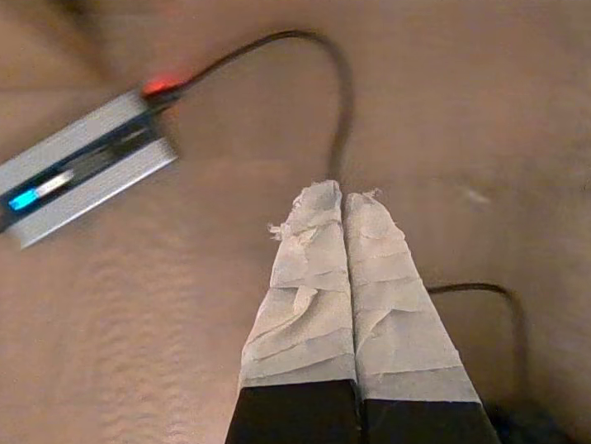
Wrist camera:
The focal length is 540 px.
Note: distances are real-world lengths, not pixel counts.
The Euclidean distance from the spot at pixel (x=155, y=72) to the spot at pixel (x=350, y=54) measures 27.2 cm.
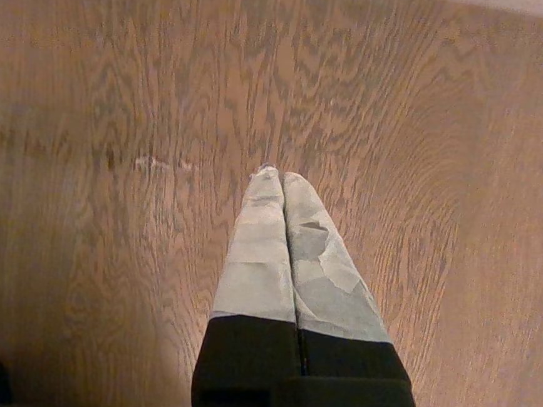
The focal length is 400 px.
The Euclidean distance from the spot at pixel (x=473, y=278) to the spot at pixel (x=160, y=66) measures 53.8 cm.
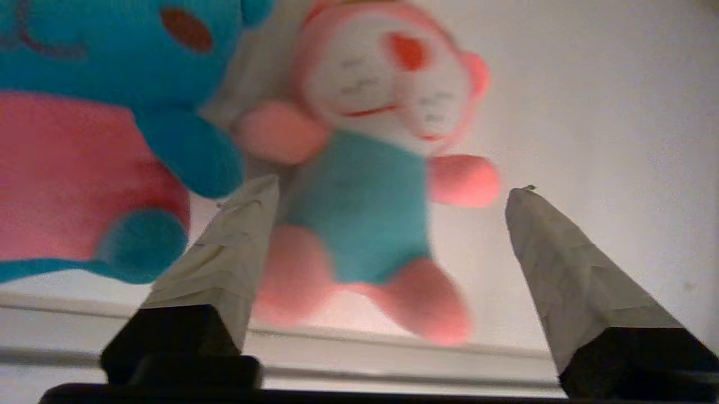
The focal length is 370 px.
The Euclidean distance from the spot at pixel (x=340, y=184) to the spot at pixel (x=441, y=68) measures 9.8 cm.
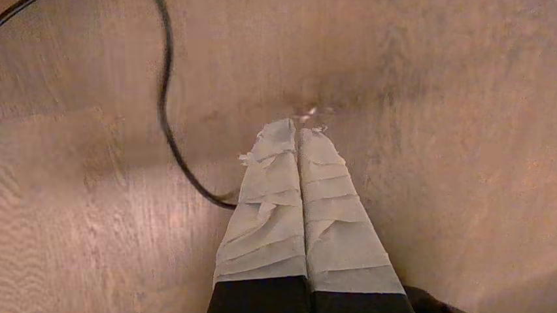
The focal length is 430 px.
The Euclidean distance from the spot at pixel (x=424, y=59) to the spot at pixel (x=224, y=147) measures 38.6 cm.
